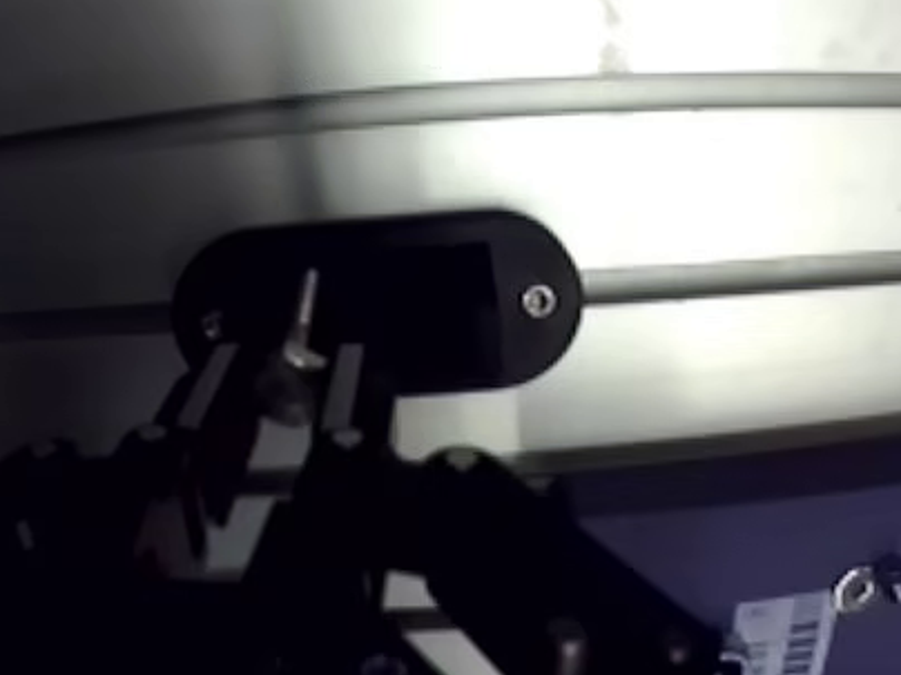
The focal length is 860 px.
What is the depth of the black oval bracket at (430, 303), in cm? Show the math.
True size ≈ 10.4 cm
Edge pixels: (172, 322), (582, 293)
Size in the image = √((582 - 172)² + (322 - 293)²) = 411 px
Depth = focal length × true size / size in the image = 860 × 10.4 / 411 = 21.8 cm
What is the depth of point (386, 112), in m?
0.213
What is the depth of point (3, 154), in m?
0.214
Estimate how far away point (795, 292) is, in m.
0.222
